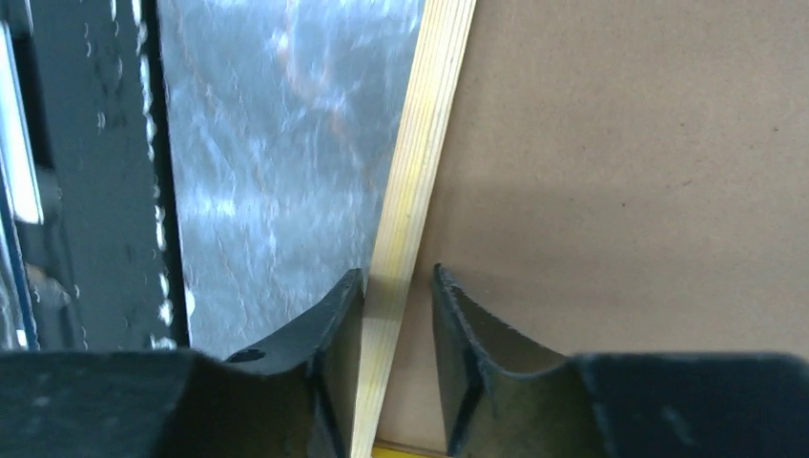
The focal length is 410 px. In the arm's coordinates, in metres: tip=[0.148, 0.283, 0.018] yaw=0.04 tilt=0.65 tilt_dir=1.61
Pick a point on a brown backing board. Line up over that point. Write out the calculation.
Brown backing board: at (619, 217)
Spot straight below the gripper: (398, 276)
Gap right in the picture: about 0.079 m
Gap up in the picture: about 0.022 m
Picture right, in the arm's axes = (cos(yaw), sin(yaw)) = (cos(0.04), sin(0.04)) = (0.999, 0.040)
Picture up, in the arm's axes = (-sin(yaw), cos(yaw)) = (-0.040, 0.999)
Move = gap right * picture right + gap up * picture up = 0.079 * (0.999, 0.040) + 0.022 * (-0.040, 0.999) = (0.078, 0.025) m
Target = tip + move = (0.148, 0.283) + (0.078, 0.025) = (0.226, 0.308) m
Length of the move = sqrt(0.078^2 + 0.025^2) = 0.082 m
Lined up before moving (within 0.02 m)? 0.082 >= 0.02, so no
